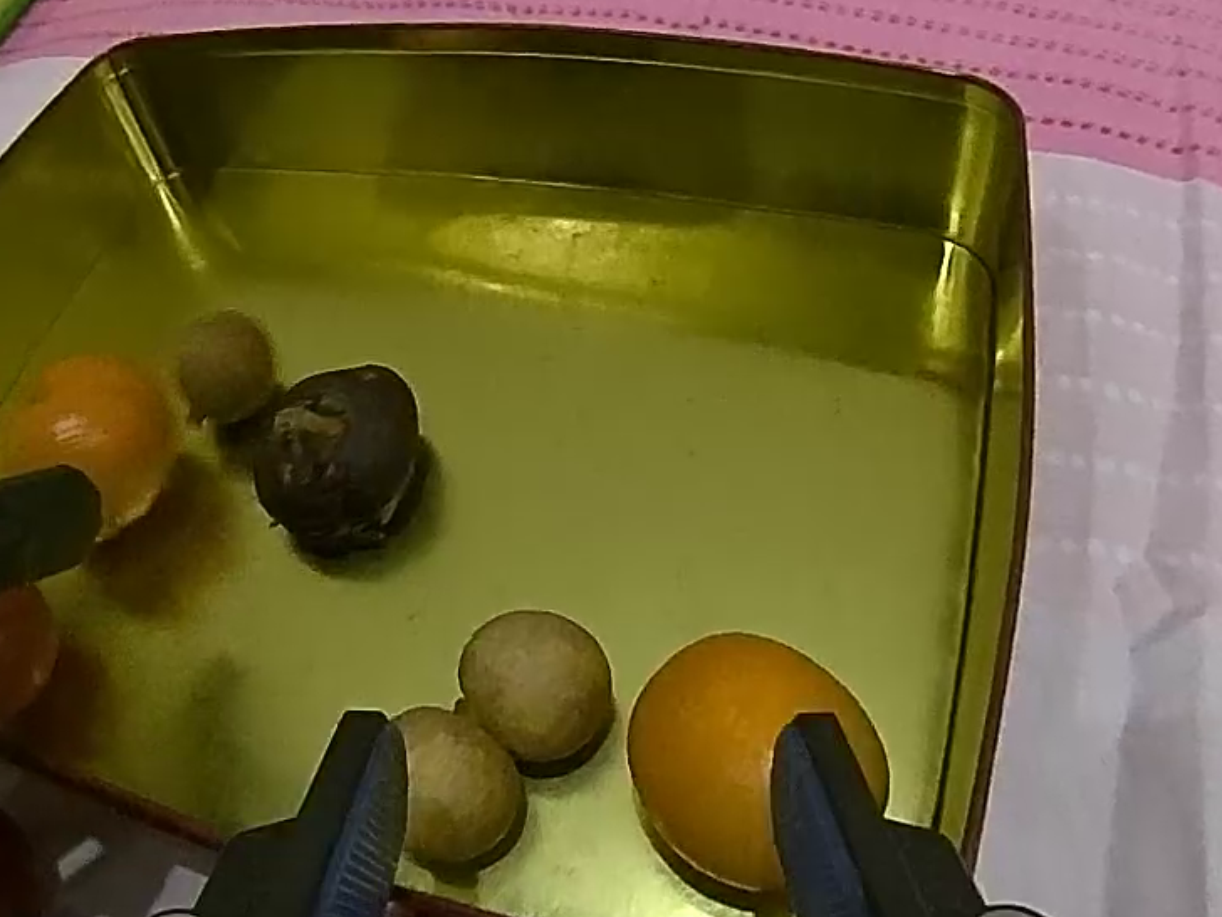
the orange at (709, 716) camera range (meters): 0.144
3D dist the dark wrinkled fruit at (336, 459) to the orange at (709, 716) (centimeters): 8.9
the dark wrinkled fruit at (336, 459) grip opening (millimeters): 35
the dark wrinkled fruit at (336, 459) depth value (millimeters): 193
